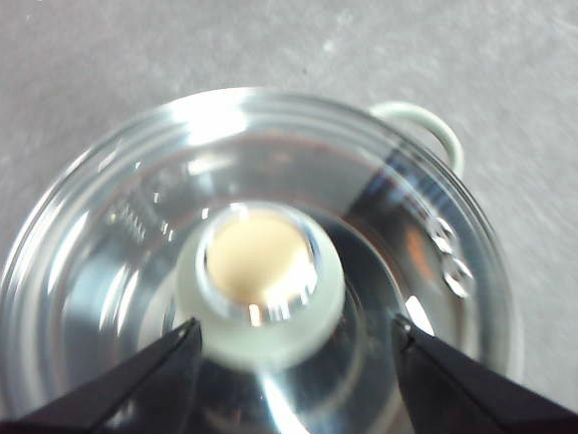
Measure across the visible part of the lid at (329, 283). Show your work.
Physical span: about 24.8 cm
Edge pixels: (3, 283), (505, 283)
Span in pixels = 505 - 3 = 502 px
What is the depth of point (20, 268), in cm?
22.1
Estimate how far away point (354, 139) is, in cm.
26.7
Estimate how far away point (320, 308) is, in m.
0.183
